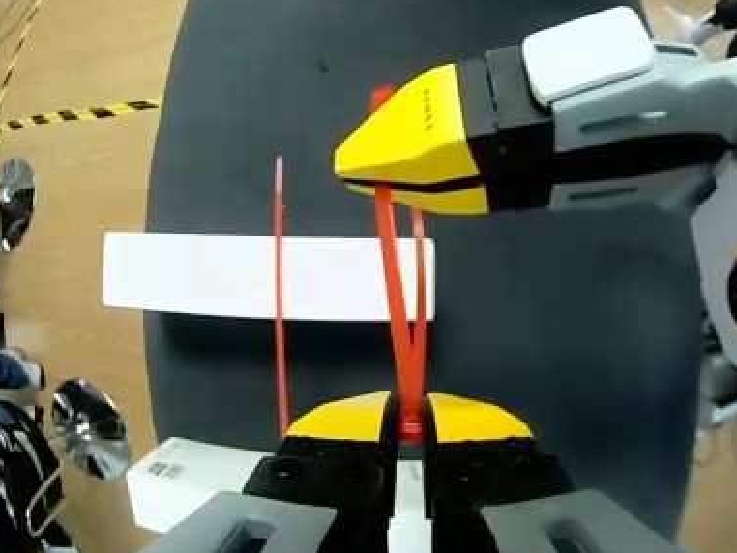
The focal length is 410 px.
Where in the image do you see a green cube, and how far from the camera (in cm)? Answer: green cube not visible
I'd like to know which is nearer the camera: point (618, 47) or point (192, 354). Answer: point (618, 47)
Where in the image can you see a white box? Answer: (264, 279)
